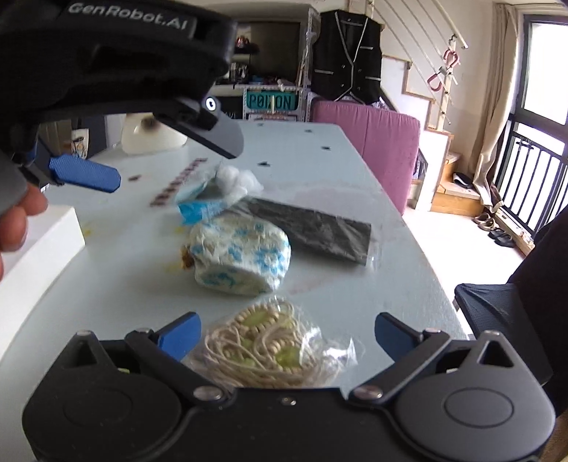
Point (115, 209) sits 34.4 centimetres from the camera.
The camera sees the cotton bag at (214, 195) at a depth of 35.4 centimetres.
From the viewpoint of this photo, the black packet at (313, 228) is 30.7 centimetres away.
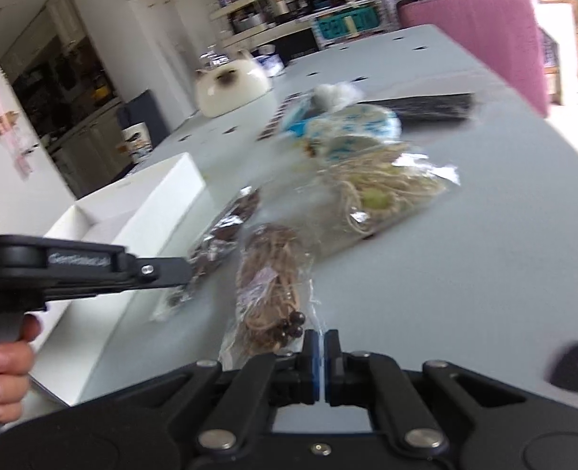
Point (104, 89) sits 223.7 centimetres from the camera.
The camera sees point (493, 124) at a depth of 29.8 centimetres.
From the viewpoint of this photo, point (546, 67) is 149.1 centimetres away.
